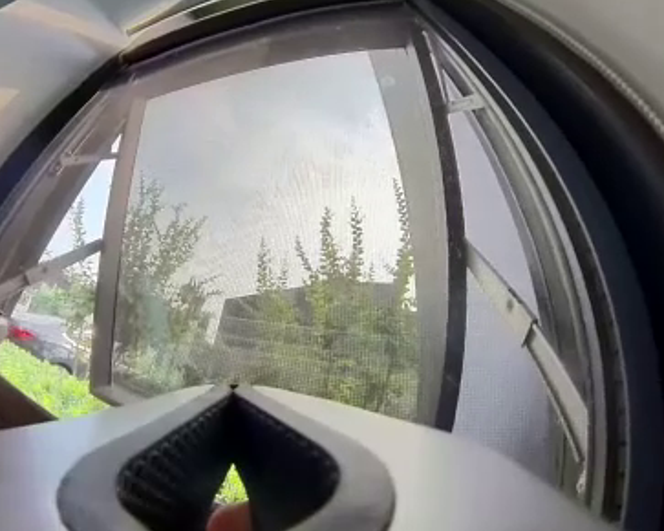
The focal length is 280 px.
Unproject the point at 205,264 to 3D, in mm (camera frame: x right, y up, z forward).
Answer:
(-234, 0, 482)

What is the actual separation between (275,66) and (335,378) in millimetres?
624

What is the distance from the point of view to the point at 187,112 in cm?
51.6

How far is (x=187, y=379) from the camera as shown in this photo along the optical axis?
1.538 feet

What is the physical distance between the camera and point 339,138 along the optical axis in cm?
48.9

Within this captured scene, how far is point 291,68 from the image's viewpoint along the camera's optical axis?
1.662ft

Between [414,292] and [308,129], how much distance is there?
34.1 centimetres

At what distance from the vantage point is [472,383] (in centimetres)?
37.4

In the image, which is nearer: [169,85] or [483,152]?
[483,152]

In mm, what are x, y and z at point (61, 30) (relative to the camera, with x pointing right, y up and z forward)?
(-507, 506, 270)

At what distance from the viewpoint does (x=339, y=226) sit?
18.70 inches

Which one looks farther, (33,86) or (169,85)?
(169,85)

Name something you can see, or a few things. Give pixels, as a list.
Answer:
- window screen [289, 231]

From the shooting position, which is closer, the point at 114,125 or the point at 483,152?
the point at 483,152

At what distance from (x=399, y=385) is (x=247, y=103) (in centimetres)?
59.6

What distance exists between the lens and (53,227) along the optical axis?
1.126 feet

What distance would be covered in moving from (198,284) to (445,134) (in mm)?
501

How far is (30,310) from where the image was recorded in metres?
0.299
